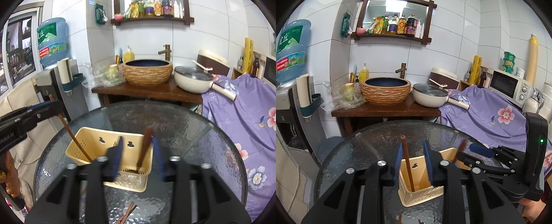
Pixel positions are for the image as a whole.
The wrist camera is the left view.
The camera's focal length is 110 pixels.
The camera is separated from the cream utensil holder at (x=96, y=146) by 21.3 centimetres.
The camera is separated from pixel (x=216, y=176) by 4.9 centimetres.
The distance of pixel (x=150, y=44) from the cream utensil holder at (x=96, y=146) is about 98.6 centimetres.
